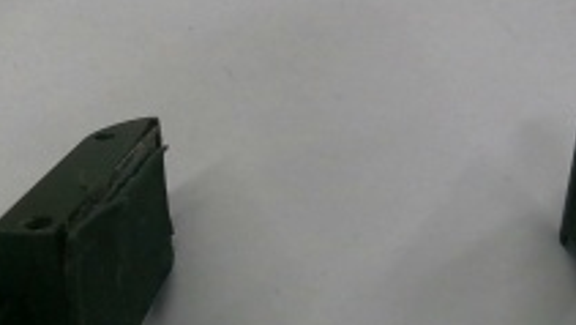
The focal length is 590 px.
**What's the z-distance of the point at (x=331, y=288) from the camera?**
102 mm.

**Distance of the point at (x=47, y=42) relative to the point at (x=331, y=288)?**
80 mm.

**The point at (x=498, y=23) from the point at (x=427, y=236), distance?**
53 mm.

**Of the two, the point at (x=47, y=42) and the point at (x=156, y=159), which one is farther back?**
The point at (x=47, y=42).

